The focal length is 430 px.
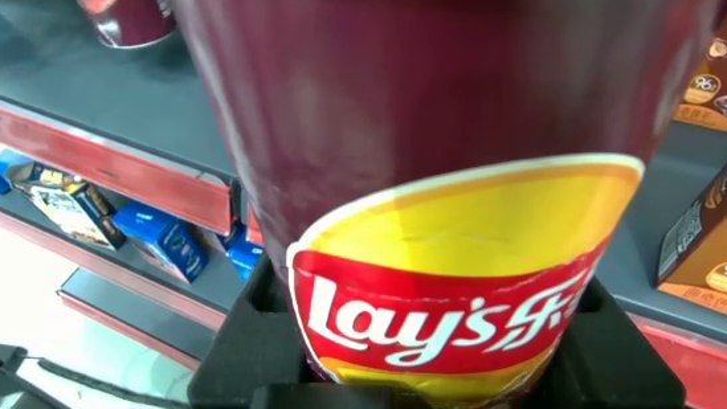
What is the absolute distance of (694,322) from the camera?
8.64 inches

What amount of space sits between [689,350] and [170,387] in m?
1.193

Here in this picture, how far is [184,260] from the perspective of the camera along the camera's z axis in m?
0.691

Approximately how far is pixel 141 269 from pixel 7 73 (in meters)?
0.398

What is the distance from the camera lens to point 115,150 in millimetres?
348

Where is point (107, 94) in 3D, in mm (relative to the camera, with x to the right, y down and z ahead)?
(-226, -98, 388)

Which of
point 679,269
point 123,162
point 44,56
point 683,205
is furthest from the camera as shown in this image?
point 44,56

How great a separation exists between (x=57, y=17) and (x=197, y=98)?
0.820ft

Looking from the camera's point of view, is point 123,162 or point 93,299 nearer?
point 123,162

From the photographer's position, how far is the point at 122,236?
0.771 meters

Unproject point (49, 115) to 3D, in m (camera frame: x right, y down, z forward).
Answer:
(-0.273, -0.077, 0.383)

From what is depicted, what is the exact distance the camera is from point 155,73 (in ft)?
1.306

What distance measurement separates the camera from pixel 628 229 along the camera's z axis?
254 mm

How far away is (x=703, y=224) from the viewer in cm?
19.1

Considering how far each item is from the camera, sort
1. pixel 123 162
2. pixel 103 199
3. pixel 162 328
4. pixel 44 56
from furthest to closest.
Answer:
pixel 162 328 → pixel 103 199 → pixel 44 56 → pixel 123 162

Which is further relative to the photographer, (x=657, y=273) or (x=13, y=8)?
(x=13, y=8)

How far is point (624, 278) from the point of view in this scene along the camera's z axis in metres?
0.239

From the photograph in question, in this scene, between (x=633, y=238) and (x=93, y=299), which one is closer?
(x=633, y=238)

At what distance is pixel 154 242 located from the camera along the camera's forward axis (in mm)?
639

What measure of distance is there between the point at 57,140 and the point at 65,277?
43.56 inches

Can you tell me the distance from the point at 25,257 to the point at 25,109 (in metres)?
1.185

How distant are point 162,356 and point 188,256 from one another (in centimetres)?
62.2

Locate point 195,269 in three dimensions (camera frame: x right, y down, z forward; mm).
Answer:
(-272, 105, 717)
